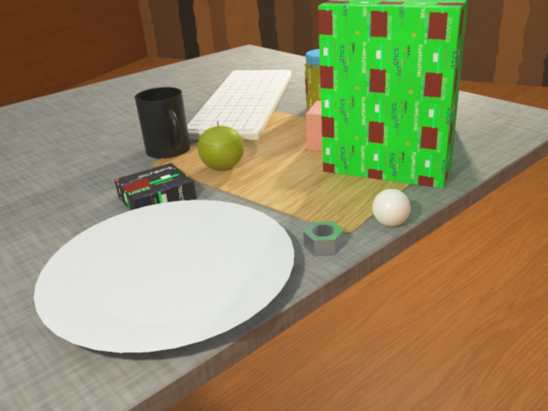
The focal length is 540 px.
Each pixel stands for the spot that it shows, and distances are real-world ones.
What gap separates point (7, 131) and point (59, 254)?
510 millimetres

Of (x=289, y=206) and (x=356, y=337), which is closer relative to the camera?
(x=289, y=206)

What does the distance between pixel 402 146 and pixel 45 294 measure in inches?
17.54

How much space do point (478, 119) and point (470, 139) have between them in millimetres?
92

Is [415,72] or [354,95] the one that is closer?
[415,72]

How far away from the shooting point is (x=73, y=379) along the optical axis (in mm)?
456

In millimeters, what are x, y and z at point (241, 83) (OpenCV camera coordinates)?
(-65, -246, 1099)

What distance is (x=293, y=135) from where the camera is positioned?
2.894ft

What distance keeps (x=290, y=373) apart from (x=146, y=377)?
103.9cm

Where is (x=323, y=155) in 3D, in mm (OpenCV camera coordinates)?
(68, -69, 746)

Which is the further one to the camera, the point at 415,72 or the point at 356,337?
the point at 356,337

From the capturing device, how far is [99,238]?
0.619m

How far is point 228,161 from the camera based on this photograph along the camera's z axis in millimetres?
758

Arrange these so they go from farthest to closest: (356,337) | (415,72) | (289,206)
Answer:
1. (356,337)
2. (289,206)
3. (415,72)

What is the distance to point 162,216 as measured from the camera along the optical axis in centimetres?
65.3

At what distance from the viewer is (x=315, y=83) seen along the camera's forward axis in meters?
0.935

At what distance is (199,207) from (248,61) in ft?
2.444

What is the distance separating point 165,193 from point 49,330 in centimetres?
23.1

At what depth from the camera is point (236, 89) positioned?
1066 mm

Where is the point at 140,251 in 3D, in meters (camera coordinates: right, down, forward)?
(-0.148, 0.051, 0.610)

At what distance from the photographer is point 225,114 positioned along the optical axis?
0.941 metres

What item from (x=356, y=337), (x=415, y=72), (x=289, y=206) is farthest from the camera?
(x=356, y=337)

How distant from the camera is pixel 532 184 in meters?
2.230
